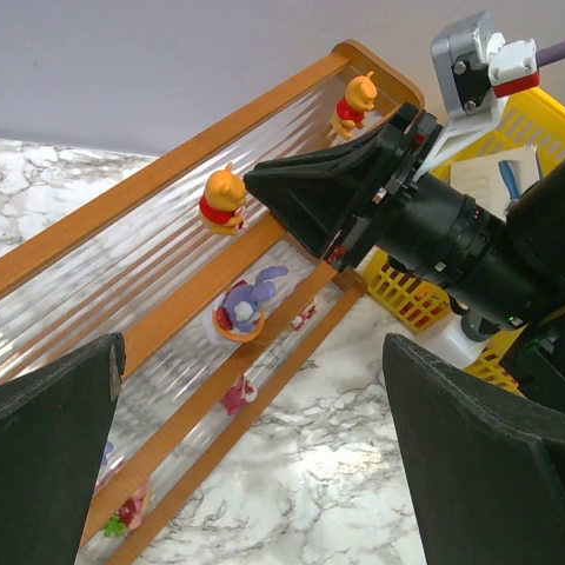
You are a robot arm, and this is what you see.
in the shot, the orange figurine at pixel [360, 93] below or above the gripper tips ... above
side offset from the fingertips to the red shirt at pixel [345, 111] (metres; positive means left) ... -0.07
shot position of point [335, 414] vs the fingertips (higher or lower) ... lower
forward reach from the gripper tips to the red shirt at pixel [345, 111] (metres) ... 0.28
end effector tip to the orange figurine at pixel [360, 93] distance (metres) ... 0.29
